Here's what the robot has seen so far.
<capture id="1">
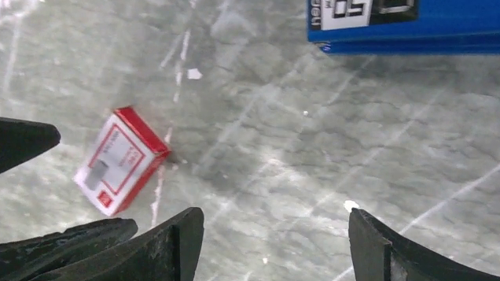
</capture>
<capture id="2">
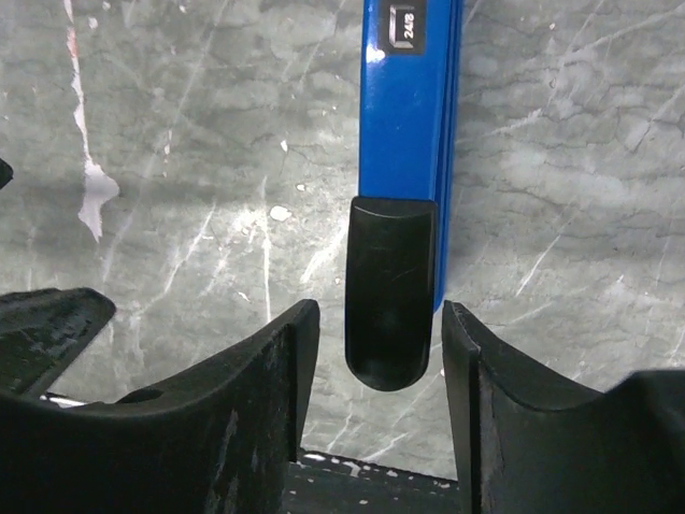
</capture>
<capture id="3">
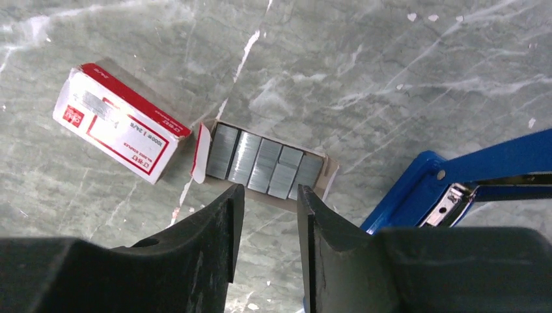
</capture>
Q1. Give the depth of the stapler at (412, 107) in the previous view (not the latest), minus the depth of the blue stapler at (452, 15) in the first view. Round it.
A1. 0.03 metres.

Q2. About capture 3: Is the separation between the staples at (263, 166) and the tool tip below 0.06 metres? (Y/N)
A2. Y.

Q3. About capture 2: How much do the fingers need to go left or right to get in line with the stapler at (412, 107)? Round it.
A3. Right: 0.01 metres.

